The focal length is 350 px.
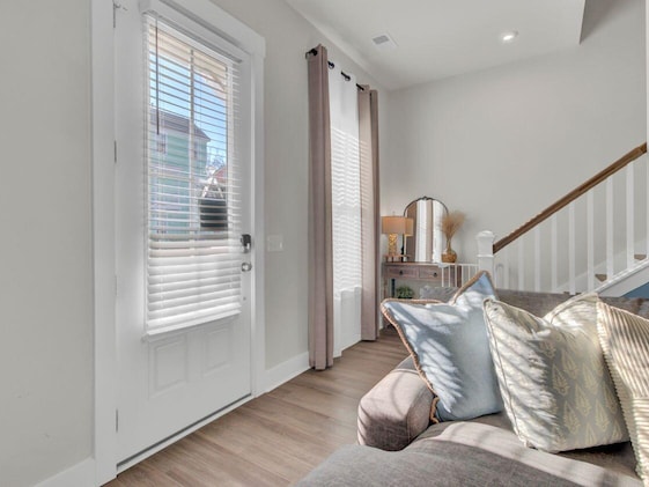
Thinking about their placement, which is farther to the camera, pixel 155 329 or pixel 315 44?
pixel 315 44

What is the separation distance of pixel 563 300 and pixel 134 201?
2.06m

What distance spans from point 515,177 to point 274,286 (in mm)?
2956

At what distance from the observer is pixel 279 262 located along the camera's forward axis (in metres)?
2.67

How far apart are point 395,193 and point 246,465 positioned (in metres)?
3.59

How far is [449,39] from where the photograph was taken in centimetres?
329

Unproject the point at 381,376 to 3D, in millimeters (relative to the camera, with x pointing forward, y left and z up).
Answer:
(2794, -464, -1080)

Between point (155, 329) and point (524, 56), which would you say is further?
point (524, 56)

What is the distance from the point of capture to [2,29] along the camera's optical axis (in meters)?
1.34

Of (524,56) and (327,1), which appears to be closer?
(327,1)

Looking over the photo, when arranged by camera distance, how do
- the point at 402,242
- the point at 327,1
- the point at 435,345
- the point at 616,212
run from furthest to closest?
the point at 402,242 → the point at 616,212 → the point at 327,1 → the point at 435,345

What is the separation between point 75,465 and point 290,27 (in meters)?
3.08

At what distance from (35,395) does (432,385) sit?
1.54m

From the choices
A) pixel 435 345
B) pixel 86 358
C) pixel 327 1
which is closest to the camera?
pixel 435 345

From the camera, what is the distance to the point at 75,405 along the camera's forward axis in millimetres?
1521

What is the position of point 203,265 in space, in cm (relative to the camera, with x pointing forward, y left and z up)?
(208, 72, -13)

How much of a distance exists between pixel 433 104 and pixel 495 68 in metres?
0.75

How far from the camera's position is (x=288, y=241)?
276 centimetres

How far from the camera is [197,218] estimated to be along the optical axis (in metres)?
2.05

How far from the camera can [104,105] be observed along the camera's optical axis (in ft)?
5.32

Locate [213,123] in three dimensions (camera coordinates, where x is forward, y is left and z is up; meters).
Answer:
(2.16, 0.68, 0.75)

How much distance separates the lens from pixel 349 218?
11.5 ft

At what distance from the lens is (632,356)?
0.92 meters
